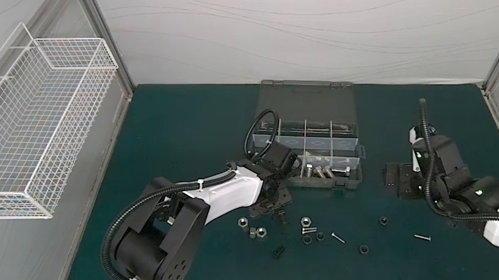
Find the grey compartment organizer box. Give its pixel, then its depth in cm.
(320, 120), 109.9 cm
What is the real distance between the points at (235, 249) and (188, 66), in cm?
61.3
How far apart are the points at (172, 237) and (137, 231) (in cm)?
5.4
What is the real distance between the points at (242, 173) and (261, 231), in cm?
30.4
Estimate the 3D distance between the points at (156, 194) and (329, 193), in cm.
59.7
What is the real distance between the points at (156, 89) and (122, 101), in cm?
12.1
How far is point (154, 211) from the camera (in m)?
0.526
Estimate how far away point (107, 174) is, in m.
1.037
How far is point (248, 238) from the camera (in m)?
0.905
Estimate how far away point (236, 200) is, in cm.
62.1
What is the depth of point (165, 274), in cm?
47.2
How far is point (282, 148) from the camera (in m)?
0.788
